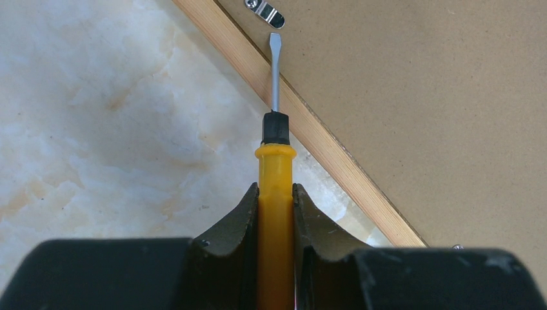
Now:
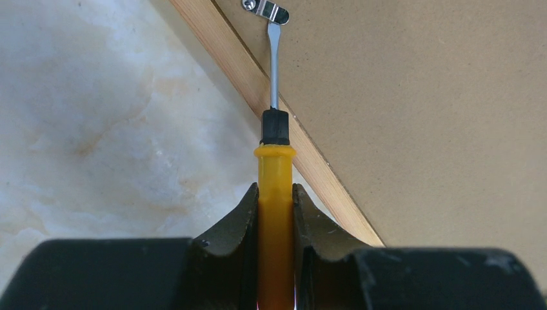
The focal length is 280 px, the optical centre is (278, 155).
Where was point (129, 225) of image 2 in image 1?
[154, 180]
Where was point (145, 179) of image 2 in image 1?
[168, 134]
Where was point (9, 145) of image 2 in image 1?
[53, 101]
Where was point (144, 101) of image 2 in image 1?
[166, 56]
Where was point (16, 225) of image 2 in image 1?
[57, 177]
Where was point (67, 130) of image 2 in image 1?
[99, 86]
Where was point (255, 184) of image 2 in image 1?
on the gripper
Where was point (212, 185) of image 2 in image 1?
[231, 141]
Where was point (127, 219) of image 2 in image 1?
[152, 175]
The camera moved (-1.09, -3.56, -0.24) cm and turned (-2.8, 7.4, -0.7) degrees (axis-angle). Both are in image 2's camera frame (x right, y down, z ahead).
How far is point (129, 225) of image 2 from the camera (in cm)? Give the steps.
Match in image 1: (154, 180)
Lens distortion: small
Corrected for the turn = (154, 180) rotated by (2.8, -7.4, 0.7) degrees = (108, 166)
Shift in y = 166 - 225 = -59 px
Pixels from centre = 166 - 155 = 11 px
Depth = (focal length · move down - pixels from centre · move ahead) / shift = (280 · (-3.56) - 11 · (-0.24)) / (-59) = (-996.8 - (-2.64)) / (-59) = -994.16 / (-59) = 16.9 cm
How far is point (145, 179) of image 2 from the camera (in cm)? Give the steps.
Match in image 1: (168, 134)
Lens distortion: small
Corrected for the turn = (168, 134) rotated by (2.8, -7.4, 0.7) degrees = (123, 117)
Shift in y = 117 - 179 = -62 px
Pixels from centre = 117 - 155 = -38 px
Depth = (focal length · move down - pixels from centre · move ahead) / shift = (280 · (-3.56) - (-38) · (-0.24)) / (-62) = (-996.8 - 9.12) / (-62) = -1005.92 / (-62) = 16.2 cm
